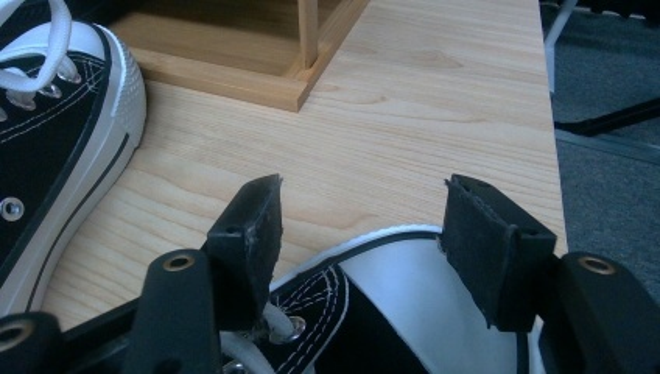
<question>Is distance camera to the point at column 626, row 186 smaller than 44 cm?
[1] No
[2] Yes</question>
<answer>[1]</answer>
<question>Estimate the camera's range to the point at column 117, row 77.
[1] 39.3 cm
[2] 18.1 cm</question>
<answer>[2]</answer>
<question>Quick check: how far is the point at column 97, row 158 from the point at column 91, row 33?
[1] 8.7 cm
[2] 4.8 cm
[3] 15.6 cm
[4] 2.7 cm</question>
<answer>[1]</answer>
<question>The point at column 91, row 33 farther than the point at column 97, row 158 by?
[1] 3.4 cm
[2] 7.0 cm
[3] 1.7 cm
[4] 0.8 cm</question>
<answer>[1]</answer>
<question>How much distance lies between the point at column 134, row 92 and the point at column 626, row 186, point to point?
[1] 380.9 cm
[2] 120.5 cm
[3] 214.2 cm
[4] 677.3 cm</question>
<answer>[2]</answer>
<question>What's the distance from my viewpoint to the point at column 134, row 92?
[1] 39.3 cm
[2] 19.2 cm</question>
<answer>[2]</answer>
<question>What's the range from the camera to the point at column 101, row 33?
[1] 9.3 cm
[2] 41.9 cm
[3] 4.4 cm
[4] 19.8 cm</question>
<answer>[4]</answer>
